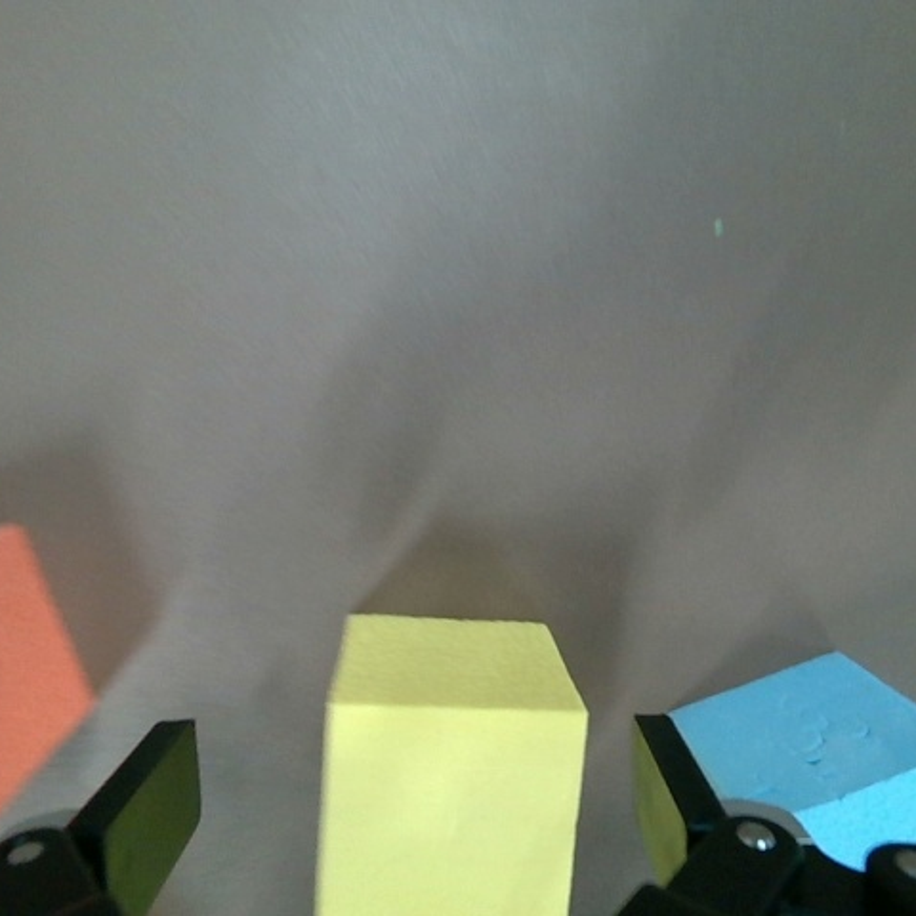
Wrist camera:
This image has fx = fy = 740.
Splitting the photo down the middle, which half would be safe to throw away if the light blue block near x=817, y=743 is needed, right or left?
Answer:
left
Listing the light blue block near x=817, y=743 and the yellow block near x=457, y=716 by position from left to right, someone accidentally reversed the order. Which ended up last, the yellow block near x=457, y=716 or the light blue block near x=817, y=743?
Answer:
the yellow block
